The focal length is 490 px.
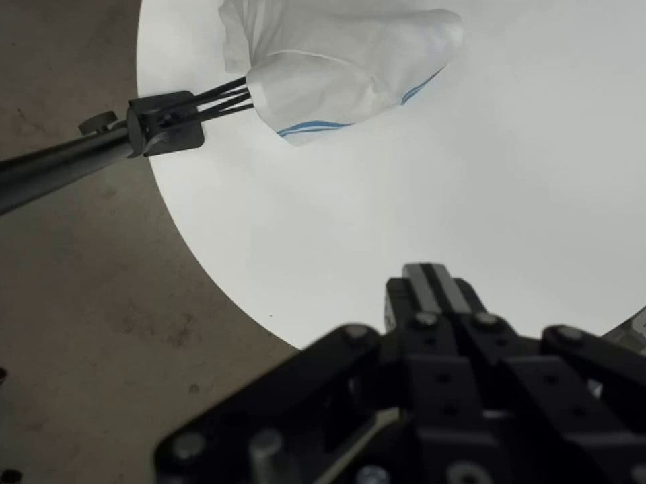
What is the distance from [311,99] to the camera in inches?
17.15

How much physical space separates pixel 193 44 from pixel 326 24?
293mm

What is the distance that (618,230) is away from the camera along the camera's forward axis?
2.481ft

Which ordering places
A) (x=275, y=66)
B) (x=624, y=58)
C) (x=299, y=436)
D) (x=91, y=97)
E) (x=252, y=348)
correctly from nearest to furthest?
(x=299, y=436) → (x=275, y=66) → (x=624, y=58) → (x=91, y=97) → (x=252, y=348)

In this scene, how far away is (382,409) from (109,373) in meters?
1.67

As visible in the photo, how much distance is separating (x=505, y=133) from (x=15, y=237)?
1.36m

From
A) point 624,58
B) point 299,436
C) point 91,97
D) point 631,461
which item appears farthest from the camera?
point 91,97

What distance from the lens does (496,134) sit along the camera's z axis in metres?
0.70

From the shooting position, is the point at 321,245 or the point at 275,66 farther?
the point at 321,245

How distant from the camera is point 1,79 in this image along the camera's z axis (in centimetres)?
129.5

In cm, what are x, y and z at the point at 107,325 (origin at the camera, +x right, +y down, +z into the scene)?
(-66.4, 25.9, 153.6)

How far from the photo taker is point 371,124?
0.69m

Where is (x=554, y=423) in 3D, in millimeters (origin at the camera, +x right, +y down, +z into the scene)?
(41, 32, 86)

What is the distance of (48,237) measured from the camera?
4.712 feet

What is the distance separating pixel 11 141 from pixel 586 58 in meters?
1.37

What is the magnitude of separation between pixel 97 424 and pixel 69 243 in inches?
25.25

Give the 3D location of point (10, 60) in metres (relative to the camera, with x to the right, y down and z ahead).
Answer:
(-0.799, -0.464, 1.282)

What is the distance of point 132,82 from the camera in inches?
51.61

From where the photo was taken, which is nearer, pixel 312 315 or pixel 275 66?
pixel 275 66

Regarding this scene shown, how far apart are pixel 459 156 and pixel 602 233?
26.4 centimetres

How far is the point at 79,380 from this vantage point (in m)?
1.60

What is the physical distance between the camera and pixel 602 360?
0.11 meters
